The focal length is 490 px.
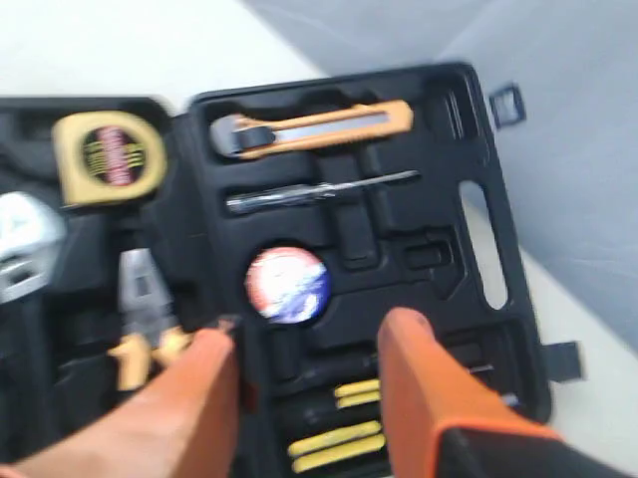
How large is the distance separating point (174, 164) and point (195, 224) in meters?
0.04

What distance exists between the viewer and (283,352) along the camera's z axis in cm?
32.5

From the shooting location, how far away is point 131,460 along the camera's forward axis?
2.39 inches

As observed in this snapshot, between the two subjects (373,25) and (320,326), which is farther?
(373,25)

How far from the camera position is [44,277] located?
0.915 feet

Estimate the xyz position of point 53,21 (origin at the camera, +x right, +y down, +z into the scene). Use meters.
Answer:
(-0.180, -0.134, 0.337)

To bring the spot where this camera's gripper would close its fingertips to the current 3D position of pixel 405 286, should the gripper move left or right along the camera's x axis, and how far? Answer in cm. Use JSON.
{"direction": "right", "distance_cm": 6.5}

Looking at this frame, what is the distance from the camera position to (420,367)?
91mm

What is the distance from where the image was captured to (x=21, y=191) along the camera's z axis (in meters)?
0.28

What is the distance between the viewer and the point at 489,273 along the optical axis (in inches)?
16.67

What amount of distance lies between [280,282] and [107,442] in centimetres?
25.8

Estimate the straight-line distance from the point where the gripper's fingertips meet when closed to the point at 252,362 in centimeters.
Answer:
20.1

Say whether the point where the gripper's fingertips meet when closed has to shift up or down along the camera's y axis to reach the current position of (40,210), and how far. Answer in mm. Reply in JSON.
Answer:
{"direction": "up", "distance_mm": 37}

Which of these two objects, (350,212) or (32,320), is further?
(350,212)

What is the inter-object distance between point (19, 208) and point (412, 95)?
11.64 inches

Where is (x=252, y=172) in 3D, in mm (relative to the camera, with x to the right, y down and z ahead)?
(-45, -32, 340)

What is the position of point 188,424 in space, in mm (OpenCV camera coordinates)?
(-18, 30, 71)

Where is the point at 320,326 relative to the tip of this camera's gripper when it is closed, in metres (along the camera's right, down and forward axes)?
(0.002, 0.040, 0.209)

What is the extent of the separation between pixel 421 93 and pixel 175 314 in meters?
0.26

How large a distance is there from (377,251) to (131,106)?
0.20 metres

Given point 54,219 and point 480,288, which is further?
point 480,288

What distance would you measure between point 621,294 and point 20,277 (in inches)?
19.02

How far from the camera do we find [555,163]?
402mm

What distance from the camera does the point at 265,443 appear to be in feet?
0.98

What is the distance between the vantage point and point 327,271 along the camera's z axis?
1.127ft
